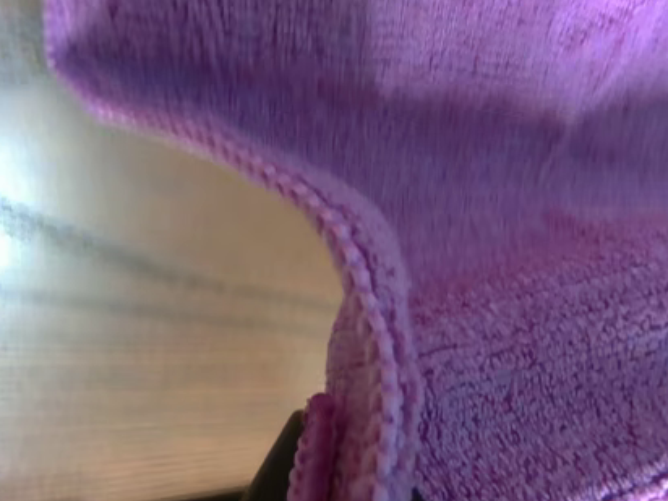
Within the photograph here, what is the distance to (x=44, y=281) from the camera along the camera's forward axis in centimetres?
12.6

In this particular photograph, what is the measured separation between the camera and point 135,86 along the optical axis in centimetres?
10.3

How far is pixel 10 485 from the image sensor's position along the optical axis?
0.570 ft

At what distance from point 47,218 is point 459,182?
104 millimetres

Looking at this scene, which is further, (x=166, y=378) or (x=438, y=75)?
(x=166, y=378)

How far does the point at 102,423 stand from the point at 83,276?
0.222 ft

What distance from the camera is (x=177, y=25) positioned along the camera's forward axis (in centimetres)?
10.0

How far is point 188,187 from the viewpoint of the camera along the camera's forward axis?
126mm

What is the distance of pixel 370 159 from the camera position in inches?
5.30

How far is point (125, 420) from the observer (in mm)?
177

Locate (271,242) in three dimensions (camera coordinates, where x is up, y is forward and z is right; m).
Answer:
(0.002, 0.150, -0.018)

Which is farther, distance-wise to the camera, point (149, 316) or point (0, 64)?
point (149, 316)

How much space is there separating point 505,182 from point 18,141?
122 mm

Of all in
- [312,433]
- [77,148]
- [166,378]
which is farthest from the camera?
[166,378]

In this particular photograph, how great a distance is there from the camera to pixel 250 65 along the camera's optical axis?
11.2 centimetres

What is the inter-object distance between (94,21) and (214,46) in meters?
0.023

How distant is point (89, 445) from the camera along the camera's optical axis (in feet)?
0.581

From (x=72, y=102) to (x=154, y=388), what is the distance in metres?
0.102

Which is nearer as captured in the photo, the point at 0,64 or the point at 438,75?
the point at 0,64

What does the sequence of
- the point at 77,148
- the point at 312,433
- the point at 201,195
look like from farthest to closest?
the point at 201,195 > the point at 77,148 > the point at 312,433

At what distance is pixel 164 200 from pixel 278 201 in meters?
0.030

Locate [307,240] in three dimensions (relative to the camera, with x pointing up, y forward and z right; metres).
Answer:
(0.003, 0.156, -0.008)

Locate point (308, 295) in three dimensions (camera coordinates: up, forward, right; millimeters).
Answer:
(-15, 172, -8)
